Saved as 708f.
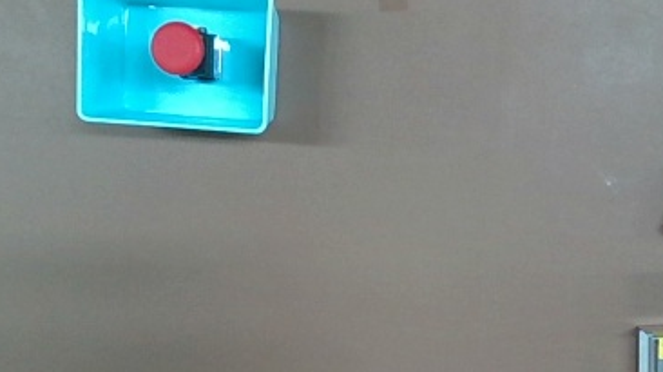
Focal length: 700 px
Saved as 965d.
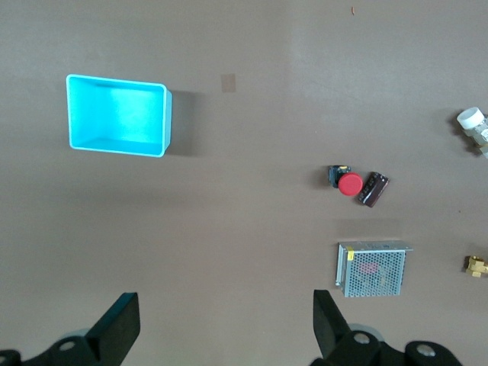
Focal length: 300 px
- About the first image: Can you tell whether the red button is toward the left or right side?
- Left.
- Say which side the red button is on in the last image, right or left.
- Right.
